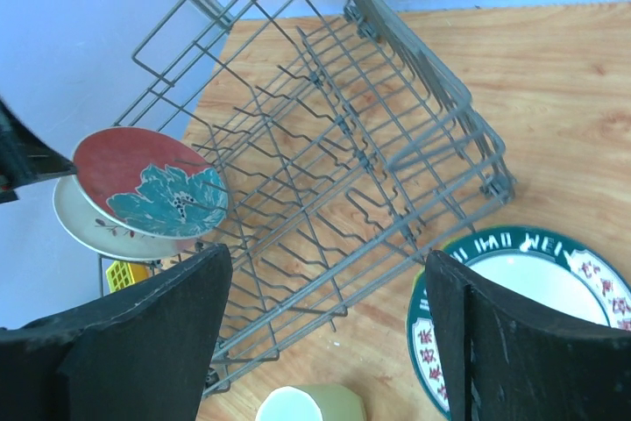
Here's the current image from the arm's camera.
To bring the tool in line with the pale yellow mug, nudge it left.
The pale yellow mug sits 35 cm from the camera.
